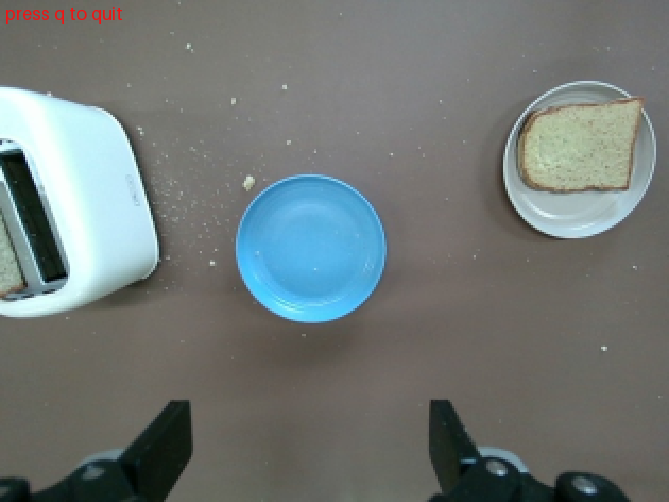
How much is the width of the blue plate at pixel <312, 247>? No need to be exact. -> 198 mm.
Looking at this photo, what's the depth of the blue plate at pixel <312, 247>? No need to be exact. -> 554 mm.
